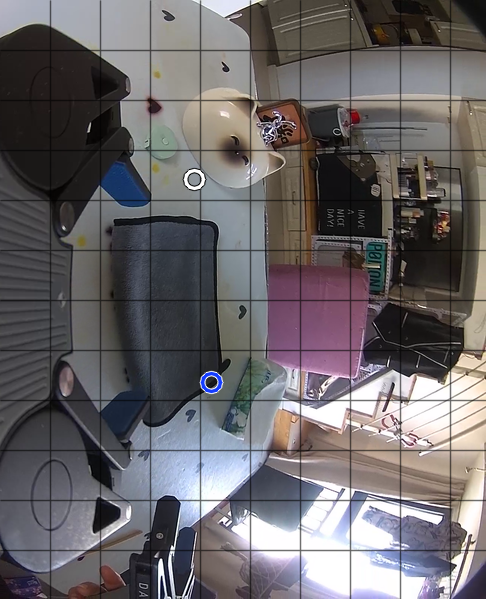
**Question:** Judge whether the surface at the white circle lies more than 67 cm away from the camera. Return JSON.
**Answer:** {"estimate": false}

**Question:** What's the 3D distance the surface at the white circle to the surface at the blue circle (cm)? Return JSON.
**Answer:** {"estimate_cm": 33.9}

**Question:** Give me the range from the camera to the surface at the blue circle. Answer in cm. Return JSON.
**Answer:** {"estimate_cm": 47.2}

